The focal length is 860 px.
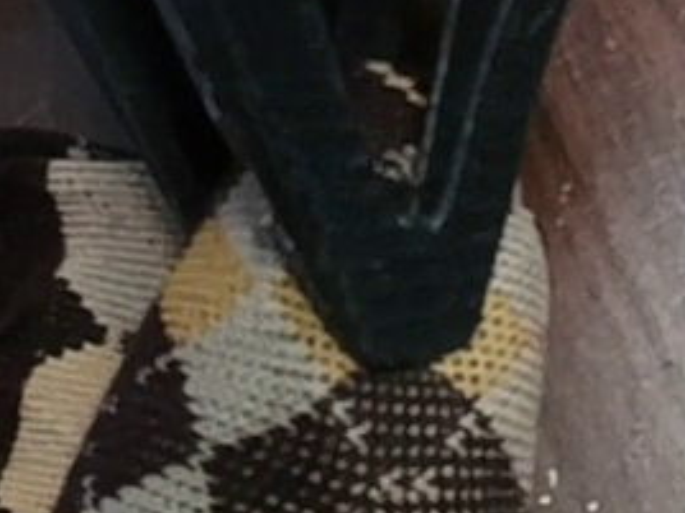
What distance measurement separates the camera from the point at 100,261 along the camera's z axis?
0.14m

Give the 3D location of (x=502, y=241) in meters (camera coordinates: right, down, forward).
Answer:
(0.017, -0.002, 0.092)

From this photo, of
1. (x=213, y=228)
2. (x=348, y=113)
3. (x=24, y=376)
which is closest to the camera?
(x=348, y=113)

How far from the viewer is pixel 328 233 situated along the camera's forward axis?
8.1cm

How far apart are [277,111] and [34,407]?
76 millimetres

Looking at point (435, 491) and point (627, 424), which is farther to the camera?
point (627, 424)

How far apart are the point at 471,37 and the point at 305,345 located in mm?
37

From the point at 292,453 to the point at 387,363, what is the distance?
0.01 metres

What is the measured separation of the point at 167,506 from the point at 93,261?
0.06 metres

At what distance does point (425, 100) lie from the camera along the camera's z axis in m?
0.10

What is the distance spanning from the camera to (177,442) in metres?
0.09

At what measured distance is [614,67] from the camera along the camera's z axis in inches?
5.49

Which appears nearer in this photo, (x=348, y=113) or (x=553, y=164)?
(x=348, y=113)

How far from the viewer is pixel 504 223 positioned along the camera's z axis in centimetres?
9.2

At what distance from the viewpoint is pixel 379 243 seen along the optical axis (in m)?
0.08

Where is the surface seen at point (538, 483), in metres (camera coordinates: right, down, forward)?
(0.027, 0.032, 0.114)

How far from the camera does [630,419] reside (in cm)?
11.4

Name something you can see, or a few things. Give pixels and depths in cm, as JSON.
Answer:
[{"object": "brown-and-beige argyle sock", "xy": [274, 506], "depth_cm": 8.2}]
